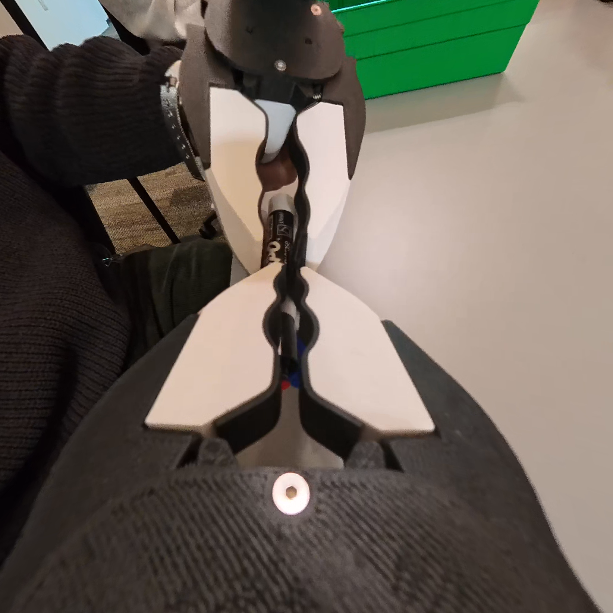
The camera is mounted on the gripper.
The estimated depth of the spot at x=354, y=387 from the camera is 76 mm.
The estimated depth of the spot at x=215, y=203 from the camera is 135 mm.
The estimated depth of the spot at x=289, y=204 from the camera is 173 mm.
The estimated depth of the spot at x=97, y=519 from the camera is 48 mm.
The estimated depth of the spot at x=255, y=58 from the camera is 136 mm.
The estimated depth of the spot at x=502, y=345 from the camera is 206 mm.
